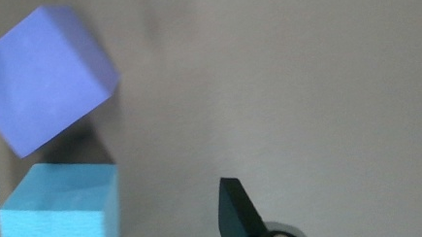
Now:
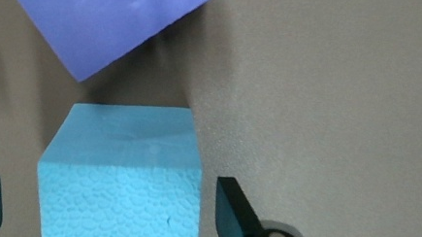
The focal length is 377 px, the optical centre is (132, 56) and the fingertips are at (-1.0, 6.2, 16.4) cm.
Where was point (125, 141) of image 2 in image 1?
[60, 192]
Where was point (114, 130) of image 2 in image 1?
[55, 184]
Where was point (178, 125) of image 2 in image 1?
[99, 179]
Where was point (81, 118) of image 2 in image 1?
[35, 175]
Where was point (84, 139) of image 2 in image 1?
[33, 192]
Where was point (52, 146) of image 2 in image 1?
[11, 197]
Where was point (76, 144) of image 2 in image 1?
[26, 195]
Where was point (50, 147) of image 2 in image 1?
[9, 198]
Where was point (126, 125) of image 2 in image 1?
[64, 180]
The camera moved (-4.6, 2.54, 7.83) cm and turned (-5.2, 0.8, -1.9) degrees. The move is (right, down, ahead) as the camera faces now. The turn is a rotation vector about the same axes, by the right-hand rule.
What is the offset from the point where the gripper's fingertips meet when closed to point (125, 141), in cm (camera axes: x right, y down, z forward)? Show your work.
Same point in image 1: (60, 192)
Lens distortion: small
Without the rotation = (60, 192) rotated by (5.2, -0.8, 1.9) degrees = (53, 152)
Parallax in x = 53 - 125 = -72 px
Pixels from centre = 53 - 132 = -79 px
Depth = (focal length · move right - pixels from centre · move ahead) / parallax = (377 · (-4.6) - (-79) · 7.83) / (-72) = (-1734.2 - (-618.57)) / (-72) = -1115.63 / (-72) = 15.5 cm
Right of the camera = (x - centre x) · depth / focal length = (125 - 132) · 15.5 / 377 = -0.3 cm
Down from the camera = (y - centre y) · depth / focal length = (141 - 56) · 15.5 / 377 = 3.5 cm
From the fingertips = (right, down, depth) - fingertips = (-0.3, 3.5, 15.5) - (-1.0, 6.2, 16.4) = (0.7, -2.7, -0.9) cm
Would closing now pinch that exact spot? no
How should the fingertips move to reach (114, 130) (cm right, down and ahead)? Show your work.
Same point in image 1: (55, 184)
Lens distortion: small
Without the rotation = (55, 184) rotated by (5.2, -0.8, 1.9) degrees = (48, 145)
Parallax in x = 48 - 114 = -66 px
Pixels from centre = 48 - 132 = -84 px
Depth = (focal length · move right - pixels from centre · move ahead) / parallax = (377 · (-4.6) - (-84) · 7.83) / (-66) = (-1734.2 - (-657.72)) / (-66) = -1076.48 / (-66) = 16.3 cm
Right of the camera = (x - centre x) · depth / focal length = (114 - 132) · 16.3 / 377 = -0.8 cm
Down from the camera = (y - centre y) · depth / focal length = (130 - 56) · 16.3 / 377 = 3.2 cm
From the fingertips = (right, down, depth) - fingertips = (-0.8, 3.2, 16.3) - (-1.0, 6.2, 16.4) = (0.2, -3.0, -0.1) cm
Would closing now pinch that exact spot? no
